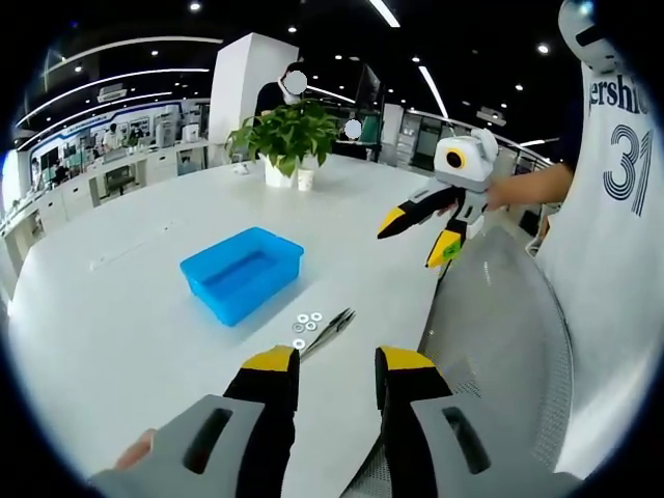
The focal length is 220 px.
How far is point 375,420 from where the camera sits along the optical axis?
0.576 ft

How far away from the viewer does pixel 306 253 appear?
43.1cm

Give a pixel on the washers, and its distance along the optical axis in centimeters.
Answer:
[309,325], 28.3 centimeters

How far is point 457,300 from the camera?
324mm

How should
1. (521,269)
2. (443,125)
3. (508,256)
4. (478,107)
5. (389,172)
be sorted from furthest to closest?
1. (443,125)
2. (478,107)
3. (389,172)
4. (508,256)
5. (521,269)

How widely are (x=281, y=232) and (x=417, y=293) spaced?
318 millimetres

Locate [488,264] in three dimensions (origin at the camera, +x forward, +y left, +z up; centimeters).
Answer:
(30.5, -26.0, -2.3)

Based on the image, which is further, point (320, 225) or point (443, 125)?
point (443, 125)

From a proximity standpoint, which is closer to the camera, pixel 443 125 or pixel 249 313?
pixel 249 313

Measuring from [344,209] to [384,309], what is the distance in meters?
0.414

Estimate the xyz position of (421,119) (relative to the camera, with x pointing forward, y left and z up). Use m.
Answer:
(4.771, -2.330, 3.499)

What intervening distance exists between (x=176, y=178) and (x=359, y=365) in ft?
3.652

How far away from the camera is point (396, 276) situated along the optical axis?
0.404 meters

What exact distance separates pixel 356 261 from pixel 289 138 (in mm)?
420

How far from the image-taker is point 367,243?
499 mm

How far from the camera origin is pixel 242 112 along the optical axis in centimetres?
244.5

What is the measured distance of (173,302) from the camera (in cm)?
26.4

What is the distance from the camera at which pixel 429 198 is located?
27.0cm
